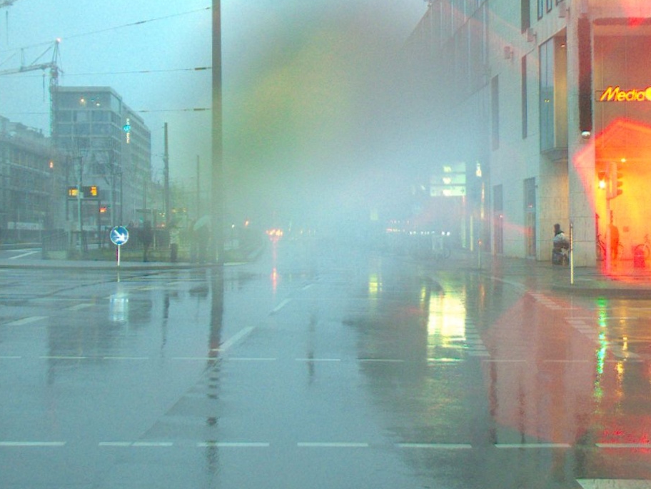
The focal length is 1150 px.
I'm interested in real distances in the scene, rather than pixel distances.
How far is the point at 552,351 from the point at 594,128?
10.6 m

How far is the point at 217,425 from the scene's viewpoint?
340 inches

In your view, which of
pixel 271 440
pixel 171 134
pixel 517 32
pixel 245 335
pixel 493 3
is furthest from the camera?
pixel 493 3

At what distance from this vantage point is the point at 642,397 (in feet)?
158

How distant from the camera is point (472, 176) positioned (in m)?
56.5

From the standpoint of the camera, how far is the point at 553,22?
4799 centimetres

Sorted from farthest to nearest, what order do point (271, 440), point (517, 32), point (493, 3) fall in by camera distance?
point (493, 3) > point (517, 32) > point (271, 440)

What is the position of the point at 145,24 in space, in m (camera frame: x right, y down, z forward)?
(-7.10, -8.27, 45.73)

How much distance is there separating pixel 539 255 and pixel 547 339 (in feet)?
11.7

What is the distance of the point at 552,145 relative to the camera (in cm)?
5589

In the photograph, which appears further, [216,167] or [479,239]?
[479,239]

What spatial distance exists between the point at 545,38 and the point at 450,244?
460 inches

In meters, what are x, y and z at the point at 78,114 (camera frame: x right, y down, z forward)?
(-9.74, -4.92, 45.79)

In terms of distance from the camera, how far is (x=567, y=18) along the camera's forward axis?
45.6 metres

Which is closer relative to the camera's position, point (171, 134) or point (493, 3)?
point (171, 134)

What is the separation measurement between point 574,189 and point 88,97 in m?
19.0

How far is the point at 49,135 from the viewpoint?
127 ft

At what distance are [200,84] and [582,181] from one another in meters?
15.6

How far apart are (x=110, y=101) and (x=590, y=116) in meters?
18.5

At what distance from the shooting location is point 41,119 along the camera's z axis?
127 ft

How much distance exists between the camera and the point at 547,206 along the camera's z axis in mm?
50768

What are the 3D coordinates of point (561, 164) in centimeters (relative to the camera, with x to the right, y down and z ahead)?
(1047, -340, 5077)

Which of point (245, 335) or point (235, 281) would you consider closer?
point (245, 335)
